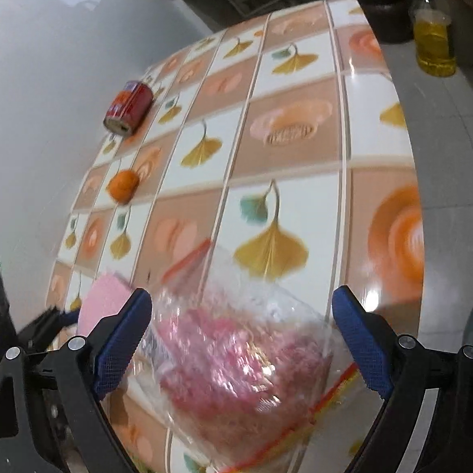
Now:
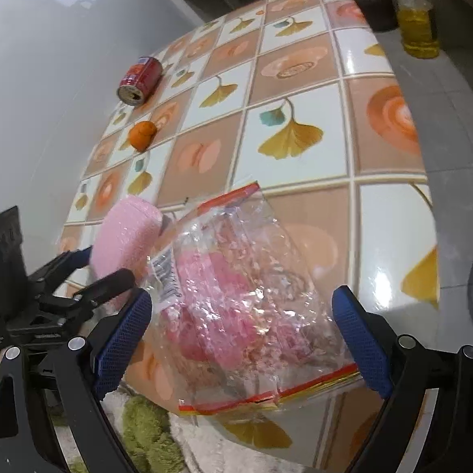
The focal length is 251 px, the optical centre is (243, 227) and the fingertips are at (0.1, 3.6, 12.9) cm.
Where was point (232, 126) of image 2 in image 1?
[209, 208]
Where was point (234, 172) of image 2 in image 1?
[207, 276]
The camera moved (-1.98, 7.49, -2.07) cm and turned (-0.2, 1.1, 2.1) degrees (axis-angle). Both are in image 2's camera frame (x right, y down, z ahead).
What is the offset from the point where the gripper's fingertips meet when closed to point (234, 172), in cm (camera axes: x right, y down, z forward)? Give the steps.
Same point in image 1: (207, 276)
Lens distortion: small
With the camera's turn undone = (207, 276) rotated by (0.2, -1.1, -2.1) degrees = (204, 277)
Disparity in y = 277 - 172 = 105 px
Pixels from centre = 277 - 227 = 50 px
Depth = (focal length * move down - pixels from centre * move ahead) / disparity = (251 * 7.49 - 50 * (-2.07)) / 105 = (1879.99 - (-103.5)) / 105 = 1983.49 / 105 = 18.9 cm
Right of the camera = (x - centre x) * depth / focal length = (234 - 243) * 18.9 / 251 = -0.7 cm
Down from the camera = (y - centre y) * depth / focal length = (172 - 227) * 18.9 / 251 = -4.1 cm
From the fingertips = (right, down, depth) - fingertips = (-0.7, -4.1, 18.9) - (0.1, 3.6, 12.9) = (-0.8, -7.7, 6.0) cm
Would the fingertips close on that exact spot? no
